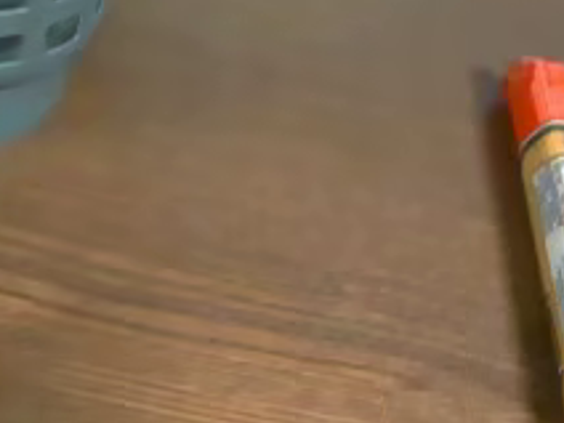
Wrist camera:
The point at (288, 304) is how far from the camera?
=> 0.300 m.
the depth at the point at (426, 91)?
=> 0.405 m.
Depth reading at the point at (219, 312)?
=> 0.290 m.
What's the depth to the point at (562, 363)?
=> 0.294 m.
